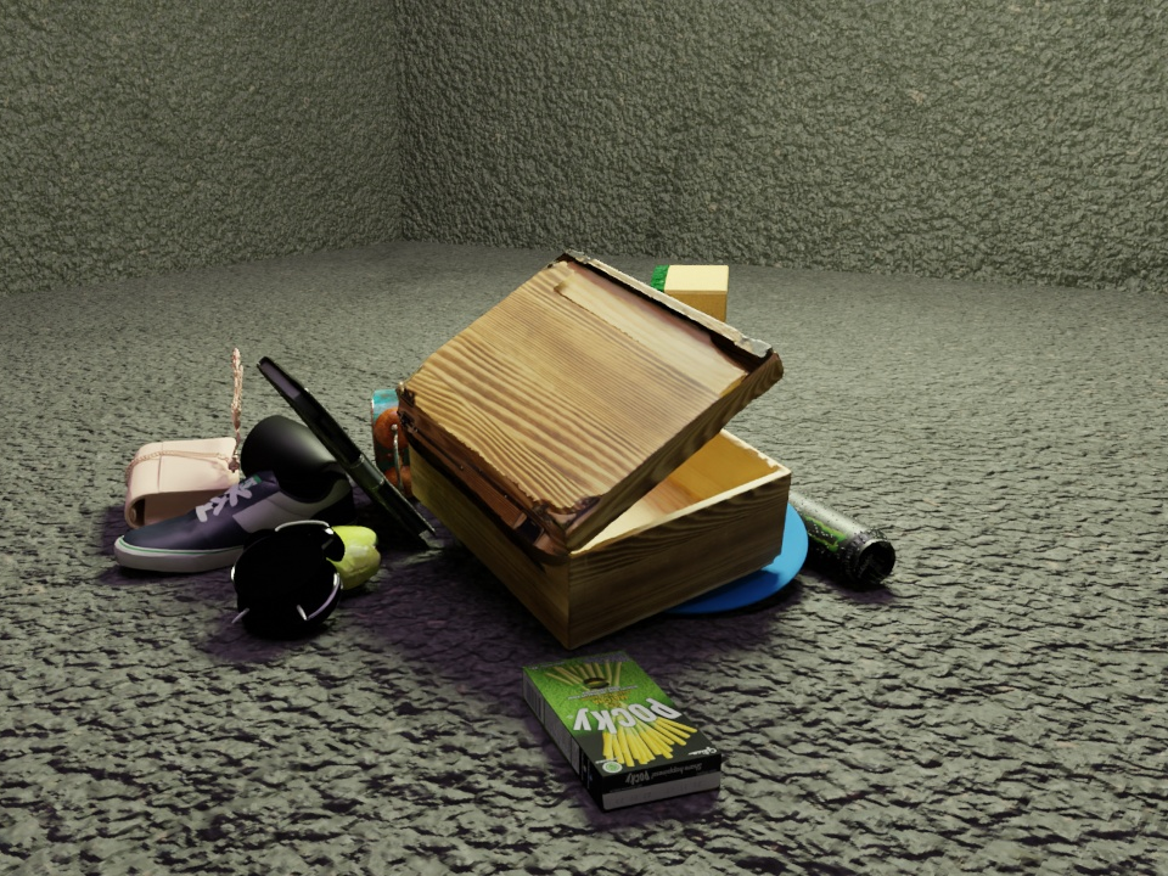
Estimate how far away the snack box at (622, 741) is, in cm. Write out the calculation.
Opposite edges: (523, 670), (719, 785)
Physical span parallel to the image plane ≈ 15.4 cm
Span in the image = sqrt((719 - 523)^2 + (785 - 670)^2) = 227 px
Focal length ≈ 1120 px
Distance = focal length * physical span / span in the image = 1120 * 15.4 / 227 = 76.0 cm
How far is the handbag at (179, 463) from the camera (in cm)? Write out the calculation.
Opposite edges: (236, 348), (130, 527)
Physical span parallel to the image plane ≈ 22.1 cm
Span in the image = sqrt((236 - 130)^2 + (527 - 348)^2) = 208 px
Distance = focal length * physical span / span in the image = 1120 * 22.1 / 208 = 119.0 cm
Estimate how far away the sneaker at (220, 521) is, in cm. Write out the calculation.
Opposite edges: (123, 567), (346, 478)
Physical span parallel to the image plane ≈ 23.5 cm
Span in the image = sqrt((346 - 123)^2 + (567 - 478)^2) = 240 px
Distance = focal length * physical span / span in the image = 1120 * 23.5 / 240 = 109.7 cm
